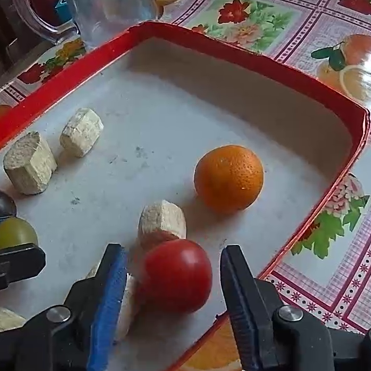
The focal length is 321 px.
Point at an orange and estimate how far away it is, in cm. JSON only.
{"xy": [229, 177], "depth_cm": 15.0}
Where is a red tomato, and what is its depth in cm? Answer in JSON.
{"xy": [177, 274], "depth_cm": 12.2}
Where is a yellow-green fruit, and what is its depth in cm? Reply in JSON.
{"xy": [15, 232], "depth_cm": 15.0}
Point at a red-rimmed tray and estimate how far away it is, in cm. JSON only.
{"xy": [246, 58], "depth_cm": 20.6}
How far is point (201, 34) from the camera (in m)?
0.224
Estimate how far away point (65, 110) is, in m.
0.246
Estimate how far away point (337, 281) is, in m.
0.135
